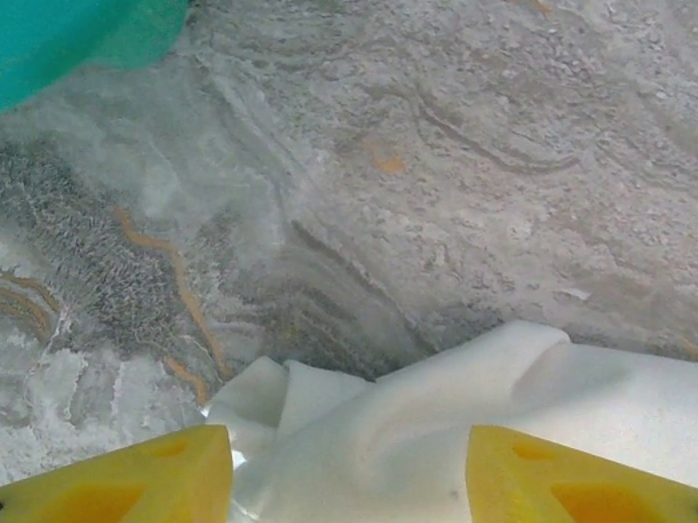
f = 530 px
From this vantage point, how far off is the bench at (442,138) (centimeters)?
15.1 centimeters
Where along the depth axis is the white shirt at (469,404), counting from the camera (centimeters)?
13.9 centimeters
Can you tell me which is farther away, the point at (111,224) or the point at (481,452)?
the point at (111,224)
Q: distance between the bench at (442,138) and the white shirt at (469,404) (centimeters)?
7.5 centimeters
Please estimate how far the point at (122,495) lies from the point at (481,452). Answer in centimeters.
5.5 centimeters
